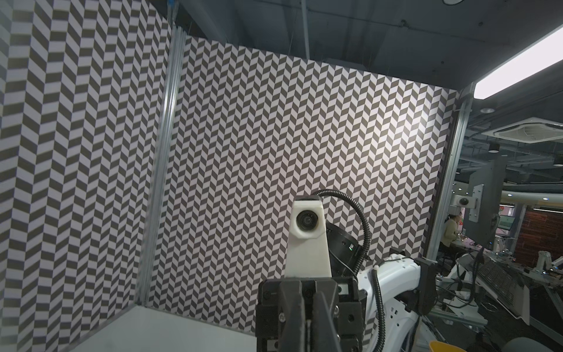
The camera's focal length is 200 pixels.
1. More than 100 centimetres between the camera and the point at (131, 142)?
No
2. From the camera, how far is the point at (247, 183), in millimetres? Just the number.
727
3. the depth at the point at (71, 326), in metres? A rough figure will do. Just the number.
0.54
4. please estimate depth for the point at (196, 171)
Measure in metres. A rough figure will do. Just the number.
0.73
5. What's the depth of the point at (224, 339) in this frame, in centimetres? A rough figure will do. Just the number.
62
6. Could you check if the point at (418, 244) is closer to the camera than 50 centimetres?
No
